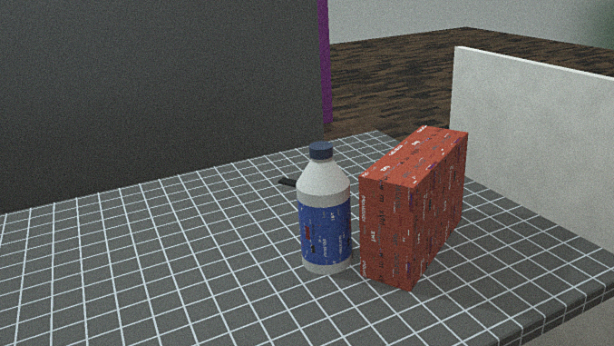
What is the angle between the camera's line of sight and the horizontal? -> Around 25°.
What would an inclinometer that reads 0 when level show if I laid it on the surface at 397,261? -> Around 90°.
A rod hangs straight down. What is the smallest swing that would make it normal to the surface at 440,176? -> Around 90°.
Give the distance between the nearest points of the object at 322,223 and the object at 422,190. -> Around 24 mm.
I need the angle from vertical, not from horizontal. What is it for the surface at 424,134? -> Around 90°.
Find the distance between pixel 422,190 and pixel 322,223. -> Around 133 mm.
